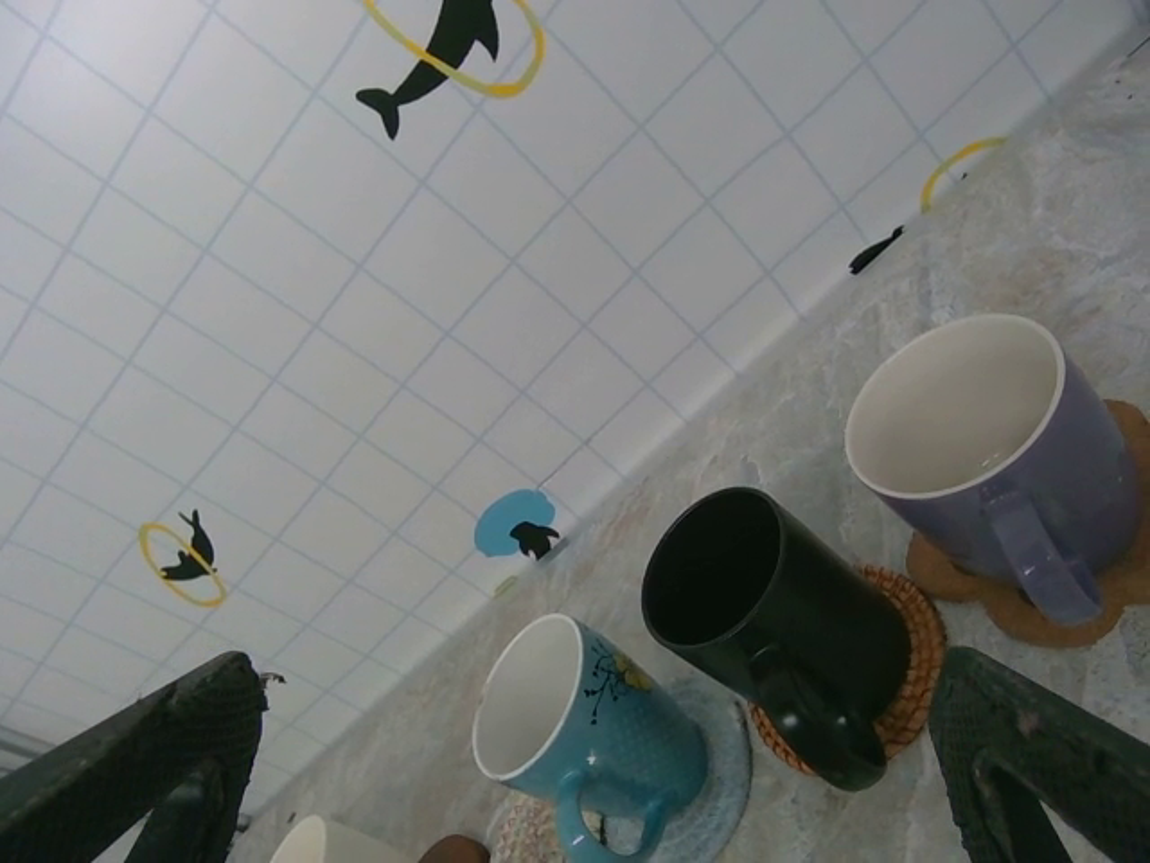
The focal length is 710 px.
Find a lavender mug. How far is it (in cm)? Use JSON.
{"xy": [980, 432], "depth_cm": 32.0}
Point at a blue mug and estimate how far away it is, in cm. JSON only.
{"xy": [572, 727], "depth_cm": 30.7}
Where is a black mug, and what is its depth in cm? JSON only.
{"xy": [721, 612], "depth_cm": 34.9}
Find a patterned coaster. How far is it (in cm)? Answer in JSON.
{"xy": [904, 718], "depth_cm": 30.2}
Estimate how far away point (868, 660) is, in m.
0.301
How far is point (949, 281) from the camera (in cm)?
44.8
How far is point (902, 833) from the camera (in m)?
0.282
